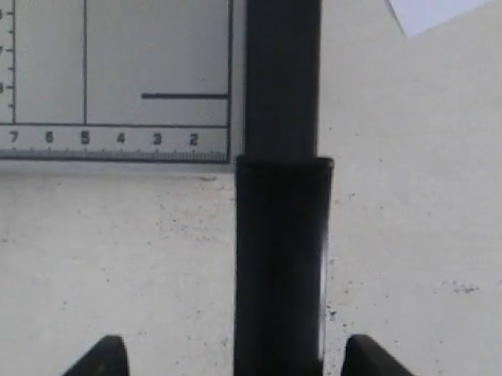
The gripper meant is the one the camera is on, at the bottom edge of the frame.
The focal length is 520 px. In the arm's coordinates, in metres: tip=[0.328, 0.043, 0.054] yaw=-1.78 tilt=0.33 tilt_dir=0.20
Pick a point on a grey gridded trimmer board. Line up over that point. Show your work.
Grey gridded trimmer board: at (42, 85)
Spot straight below the gripper: (235, 371)
Error right in the picture ≈ -0.059 m
Error up in the picture ≈ 0.070 m
Picture right, in the arm's axes = (cos(yaw), sin(yaw)) = (cos(-1.78), sin(-1.78)) = (-0.208, -0.978)
Picture up, in the arm's axes = (-sin(yaw), cos(yaw)) = (0.978, -0.208)
Move = error right · picture right + error up · picture up = -0.059 · (-0.208, -0.978) + 0.070 · (0.978, -0.208) = (0.081, 0.043) m
New position = tip + move = (0.328, 0.043) + (0.081, 0.043) = (0.409, 0.086) m
Length of the move = √(0.081² + 0.043²) = 0.092 m
Lined up to begin with (within 0.02 m)? 0.092 ≥ 0.02, so no
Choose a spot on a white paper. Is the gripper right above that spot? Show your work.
White paper: at (417, 16)
Spot straight below the gripper: (235, 371)
Error right in the picture ≈ 0.049 m
Error up in the picture ≈ 0.100 m
Picture right, in the arm's axes = (cos(yaw), sin(yaw)) = (cos(-1.78), sin(-1.78)) = (-0.208, -0.978)
Picture up, in the arm's axes = (-sin(yaw), cos(yaw)) = (0.978, -0.208)
Move = error right · picture right + error up · picture up = 0.049 · (-0.208, -0.978) + 0.100 · (0.978, -0.208) = (0.088, -0.069) m
New position = tip + move = (0.328, 0.043) + (0.088, -0.069) = (0.416, -0.026) m
Length of the move = √(0.088² + (-0.069)²) = 0.112 m
Lined up (within 0.02 m)? 0.112 ≥ 0.02, so no
